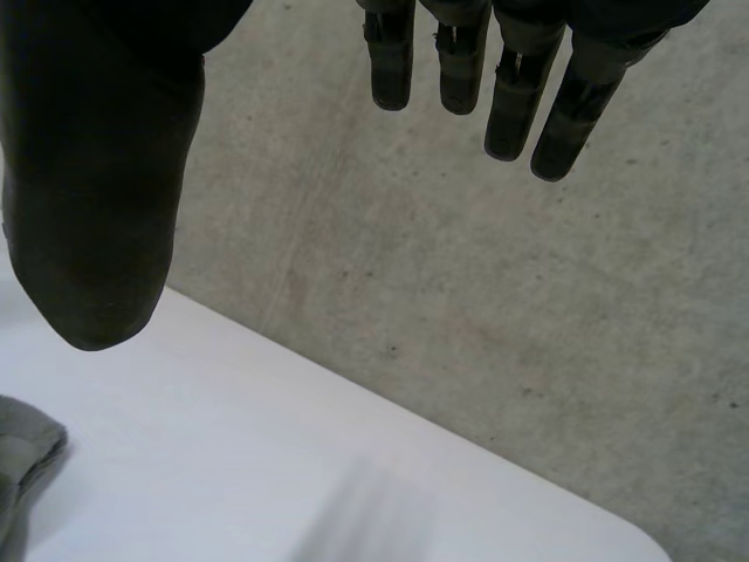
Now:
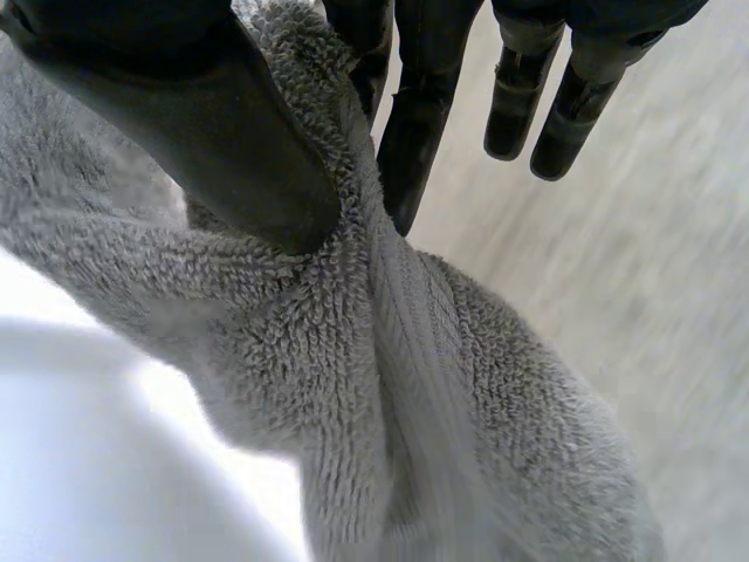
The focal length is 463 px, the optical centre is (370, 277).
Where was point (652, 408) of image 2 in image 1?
[492, 229]
